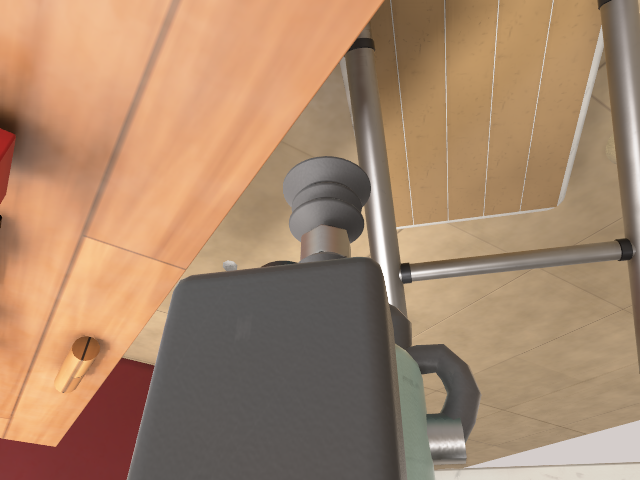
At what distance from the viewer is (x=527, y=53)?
0.943m

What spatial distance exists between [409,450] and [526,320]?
2.191 meters

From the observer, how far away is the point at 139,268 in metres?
0.480

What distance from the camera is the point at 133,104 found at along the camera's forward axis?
0.326 m

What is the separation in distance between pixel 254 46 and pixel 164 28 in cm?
5.4

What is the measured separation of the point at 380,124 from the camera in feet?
2.709

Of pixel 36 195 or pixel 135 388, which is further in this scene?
pixel 135 388

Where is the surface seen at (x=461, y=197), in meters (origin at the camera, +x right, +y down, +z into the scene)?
(0.376, -0.113, 1.265)

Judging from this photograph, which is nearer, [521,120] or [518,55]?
[518,55]

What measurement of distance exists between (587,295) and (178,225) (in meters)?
1.907

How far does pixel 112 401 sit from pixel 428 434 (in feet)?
8.313

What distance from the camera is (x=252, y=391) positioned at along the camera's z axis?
0.057 meters

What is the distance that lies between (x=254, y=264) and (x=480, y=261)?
42.69 inches

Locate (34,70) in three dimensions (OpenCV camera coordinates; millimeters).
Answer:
(-184, -109, 306)

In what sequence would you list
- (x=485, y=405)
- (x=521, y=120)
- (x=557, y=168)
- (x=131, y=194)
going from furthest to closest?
(x=485, y=405) > (x=557, y=168) > (x=521, y=120) > (x=131, y=194)

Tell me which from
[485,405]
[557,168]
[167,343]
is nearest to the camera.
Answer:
[167,343]

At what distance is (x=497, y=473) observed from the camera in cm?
30.6

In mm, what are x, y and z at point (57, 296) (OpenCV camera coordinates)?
(-289, 62, 524)

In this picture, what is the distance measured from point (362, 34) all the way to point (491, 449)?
11.863ft

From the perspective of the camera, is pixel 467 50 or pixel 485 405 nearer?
pixel 467 50

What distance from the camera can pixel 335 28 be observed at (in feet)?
0.924

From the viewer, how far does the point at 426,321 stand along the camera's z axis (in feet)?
6.824

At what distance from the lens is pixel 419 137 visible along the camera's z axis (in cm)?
111.1
